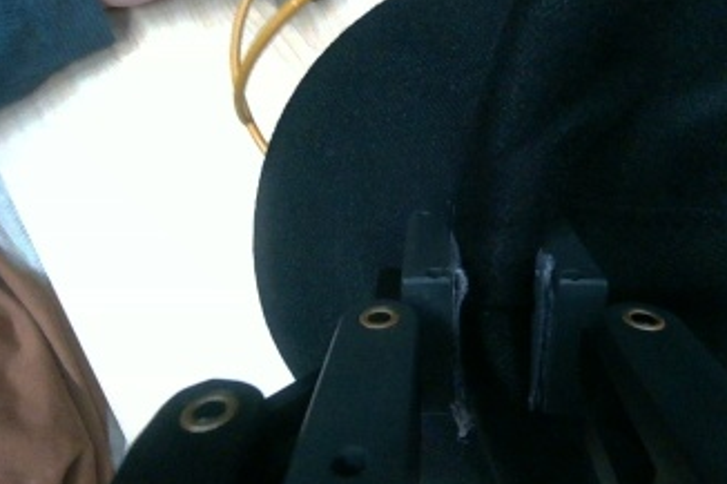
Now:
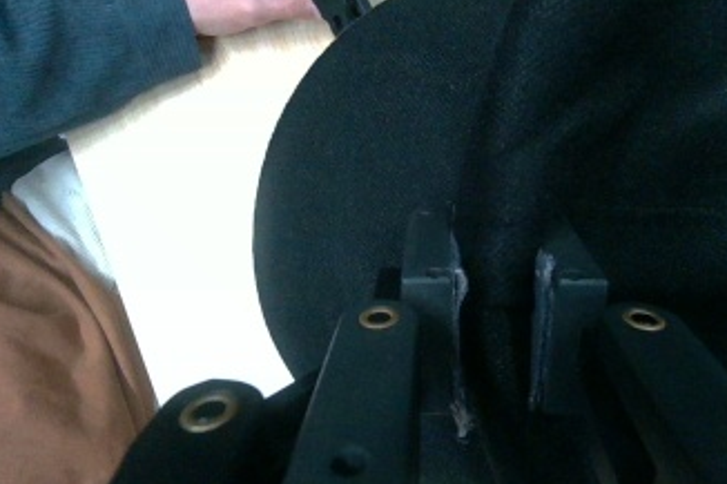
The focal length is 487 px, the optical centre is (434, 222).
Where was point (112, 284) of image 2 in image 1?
[44, 278]
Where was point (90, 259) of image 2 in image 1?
[19, 255]
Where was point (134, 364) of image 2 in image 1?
[77, 357]
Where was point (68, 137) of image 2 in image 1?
out of view
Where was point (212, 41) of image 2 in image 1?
[125, 13]
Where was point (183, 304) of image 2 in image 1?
[121, 288]
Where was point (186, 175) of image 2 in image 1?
[111, 155]
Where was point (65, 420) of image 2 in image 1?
[1, 421]
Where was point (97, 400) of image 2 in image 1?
[37, 397]
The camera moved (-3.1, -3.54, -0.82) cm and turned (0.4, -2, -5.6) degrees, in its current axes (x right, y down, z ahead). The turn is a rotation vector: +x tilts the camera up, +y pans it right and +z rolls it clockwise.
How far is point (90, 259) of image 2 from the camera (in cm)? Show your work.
Same point in image 1: (19, 255)
Lens distortion: small
With the camera's turn undone = (19, 255) rotated by (-0.4, 2, 5.6) degrees = (46, 219)
Shift in x = 46 - 90 = -44 px
Pixels from centre = 46 - 434 = -388 px
Depth = (focal length * move right - pixels from centre * move ahead) / shift = (487 * (-3.1) - (-388) * (-0.82)) / (-44) = (-1509.7 - 318.16) / (-44) = -1827.86 / (-44) = 41.5 cm
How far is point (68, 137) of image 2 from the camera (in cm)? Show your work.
Same point in image 1: out of view, so can't triangulate
Depth: about 39.9 cm
